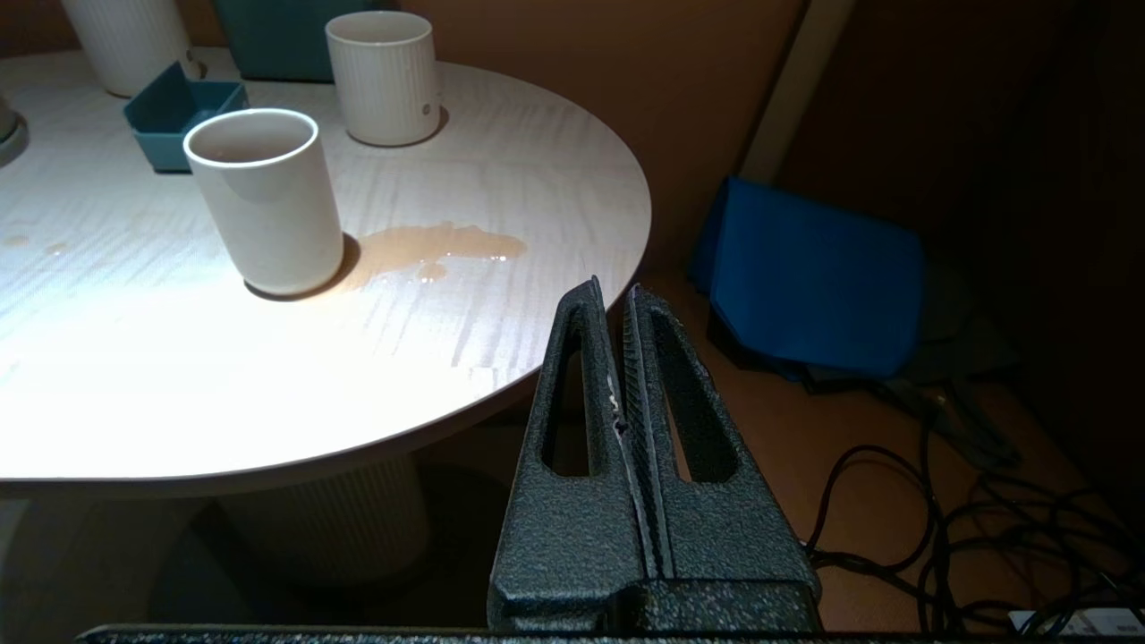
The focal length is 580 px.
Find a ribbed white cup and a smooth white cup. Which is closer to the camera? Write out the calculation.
Ribbed white cup: at (384, 77), depth: about 49.3 cm
Smooth white cup: at (263, 200), depth: about 32.0 cm
Depths: 32.0 < 49.3
Closer to the camera: smooth white cup
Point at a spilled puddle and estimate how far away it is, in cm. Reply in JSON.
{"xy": [437, 246], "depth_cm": 42.8}
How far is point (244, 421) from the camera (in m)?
0.307
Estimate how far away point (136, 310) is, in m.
0.366
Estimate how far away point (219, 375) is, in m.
0.331
